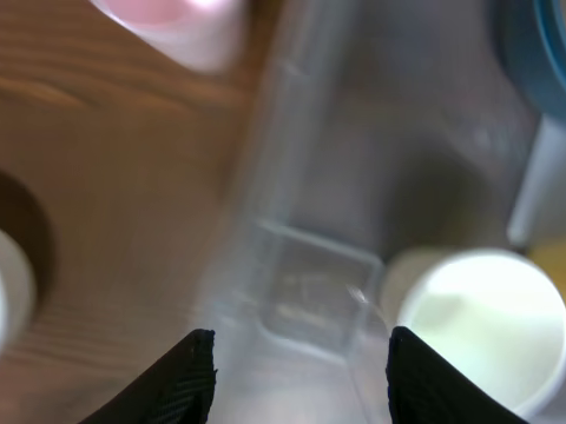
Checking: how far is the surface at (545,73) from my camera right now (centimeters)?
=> 20.8 cm.
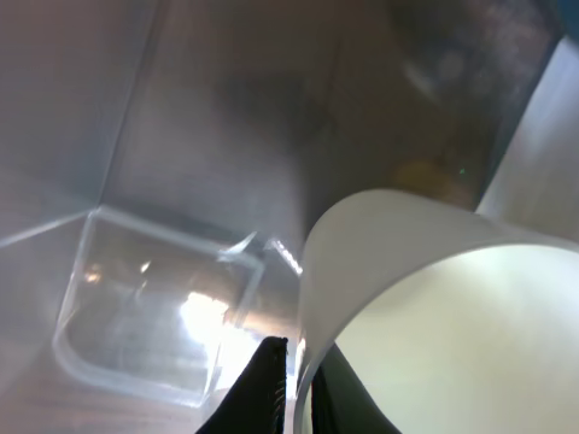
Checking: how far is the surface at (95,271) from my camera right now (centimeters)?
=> 15.8 cm.
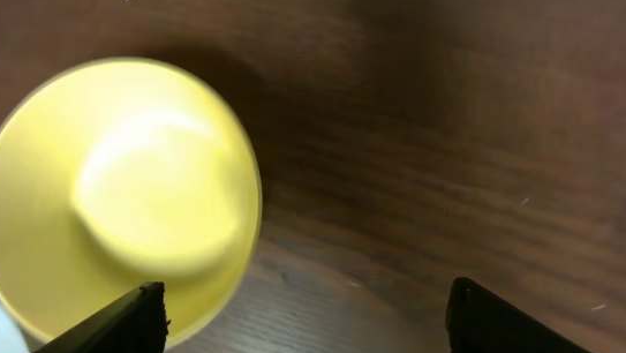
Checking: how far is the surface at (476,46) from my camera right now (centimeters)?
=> 19.6 cm.
